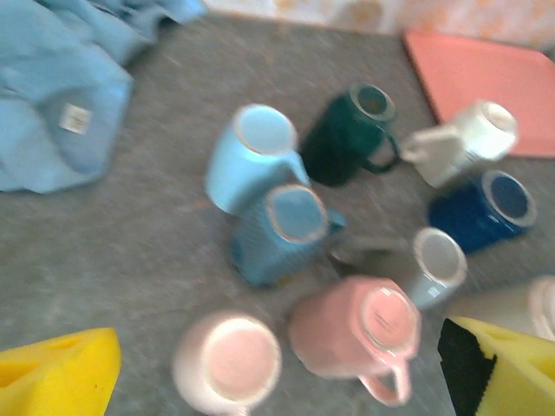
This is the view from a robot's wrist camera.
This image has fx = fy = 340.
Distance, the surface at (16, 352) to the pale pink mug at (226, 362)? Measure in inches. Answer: 6.2 inches
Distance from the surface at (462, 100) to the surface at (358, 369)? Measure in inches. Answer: 20.6 inches
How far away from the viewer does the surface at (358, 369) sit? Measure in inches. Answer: 10.3 inches
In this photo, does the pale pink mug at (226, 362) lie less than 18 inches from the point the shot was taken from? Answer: yes
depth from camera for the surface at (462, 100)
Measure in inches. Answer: 23.1 inches
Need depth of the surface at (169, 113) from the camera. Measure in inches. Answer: 16.1 inches
